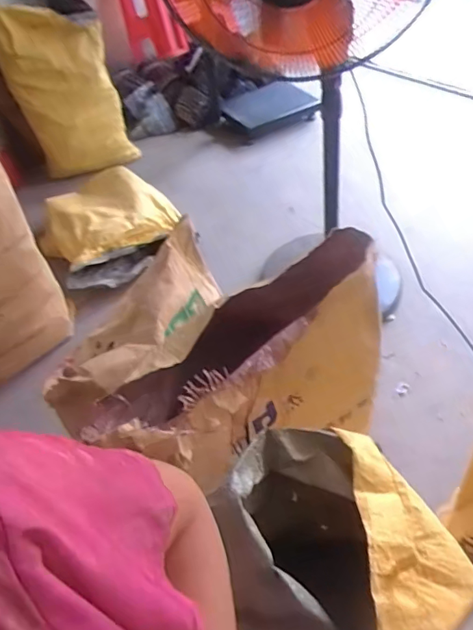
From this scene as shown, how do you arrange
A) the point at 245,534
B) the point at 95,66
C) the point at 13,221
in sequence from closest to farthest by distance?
1. the point at 245,534
2. the point at 13,221
3. the point at 95,66

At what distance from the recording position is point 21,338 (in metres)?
1.335

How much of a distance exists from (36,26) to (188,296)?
1.308 metres

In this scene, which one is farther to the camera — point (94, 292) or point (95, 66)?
point (95, 66)

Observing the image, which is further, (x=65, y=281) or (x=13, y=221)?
(x=65, y=281)

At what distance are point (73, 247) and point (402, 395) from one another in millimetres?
1113

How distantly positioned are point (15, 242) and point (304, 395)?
0.859m

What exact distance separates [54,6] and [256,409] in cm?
182.2

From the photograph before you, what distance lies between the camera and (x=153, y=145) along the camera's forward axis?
2.299 metres

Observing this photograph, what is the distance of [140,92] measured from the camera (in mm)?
2190

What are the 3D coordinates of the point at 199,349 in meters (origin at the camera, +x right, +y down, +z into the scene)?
(-0.056, 0.051, 0.748)

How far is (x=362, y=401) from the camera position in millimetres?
789

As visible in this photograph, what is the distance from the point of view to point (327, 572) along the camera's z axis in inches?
33.66

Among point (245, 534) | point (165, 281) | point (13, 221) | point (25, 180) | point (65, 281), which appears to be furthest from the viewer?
point (25, 180)

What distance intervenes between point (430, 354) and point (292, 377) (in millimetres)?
849

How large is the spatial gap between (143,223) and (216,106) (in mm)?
827

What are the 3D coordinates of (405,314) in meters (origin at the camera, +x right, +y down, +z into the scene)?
(0.495, -0.001, 1.460)

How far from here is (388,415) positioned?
1.303 metres

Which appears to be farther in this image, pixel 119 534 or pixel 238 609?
pixel 238 609

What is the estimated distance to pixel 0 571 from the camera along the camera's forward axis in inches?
6.85

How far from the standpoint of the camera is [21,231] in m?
1.224

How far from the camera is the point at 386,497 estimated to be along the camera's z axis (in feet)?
1.780

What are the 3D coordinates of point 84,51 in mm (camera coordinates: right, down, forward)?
(-512, -886, 1679)
